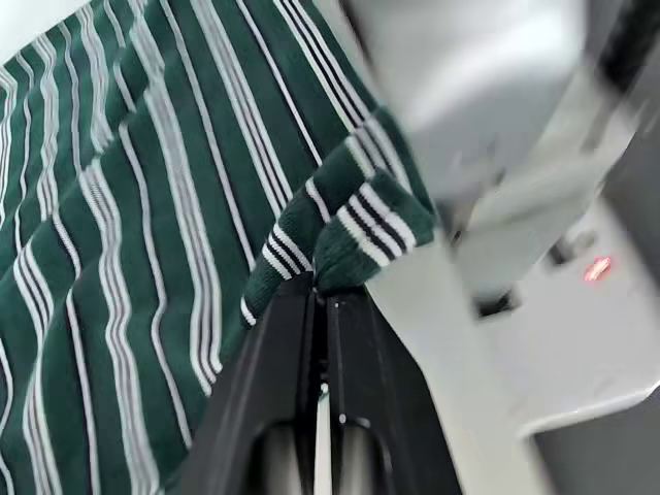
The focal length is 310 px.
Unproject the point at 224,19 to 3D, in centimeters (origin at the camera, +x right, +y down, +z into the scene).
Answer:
(-5.9, -13.2, 16.8)

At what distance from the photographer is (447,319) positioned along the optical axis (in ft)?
0.34

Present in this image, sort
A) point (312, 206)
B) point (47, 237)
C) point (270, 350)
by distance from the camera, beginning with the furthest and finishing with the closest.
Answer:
1. point (47, 237)
2. point (312, 206)
3. point (270, 350)

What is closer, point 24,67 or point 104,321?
point 104,321

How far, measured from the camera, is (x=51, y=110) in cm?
20.4

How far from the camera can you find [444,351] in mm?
106

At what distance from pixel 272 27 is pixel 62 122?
0.15 meters

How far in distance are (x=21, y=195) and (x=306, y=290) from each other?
214mm

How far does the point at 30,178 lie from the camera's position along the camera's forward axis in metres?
0.18

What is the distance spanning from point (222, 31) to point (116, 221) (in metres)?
0.11

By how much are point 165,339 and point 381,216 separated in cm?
9.9

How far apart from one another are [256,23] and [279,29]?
0.052 ft

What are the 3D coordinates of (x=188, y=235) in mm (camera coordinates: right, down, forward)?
(-62, -12, 133)

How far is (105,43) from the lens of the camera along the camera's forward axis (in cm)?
21.3

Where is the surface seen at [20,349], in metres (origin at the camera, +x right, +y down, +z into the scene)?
(-0.141, 0.039, 0.139)

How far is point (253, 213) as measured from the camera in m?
0.13

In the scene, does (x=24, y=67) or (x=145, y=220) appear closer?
(x=145, y=220)

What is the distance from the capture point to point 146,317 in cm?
12.9

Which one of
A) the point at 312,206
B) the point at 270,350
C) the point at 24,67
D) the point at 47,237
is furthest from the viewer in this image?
the point at 24,67

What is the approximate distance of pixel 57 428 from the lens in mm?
120

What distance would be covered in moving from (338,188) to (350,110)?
0.04 meters

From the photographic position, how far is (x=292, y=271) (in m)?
0.10

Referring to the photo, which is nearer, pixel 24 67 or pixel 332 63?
pixel 332 63
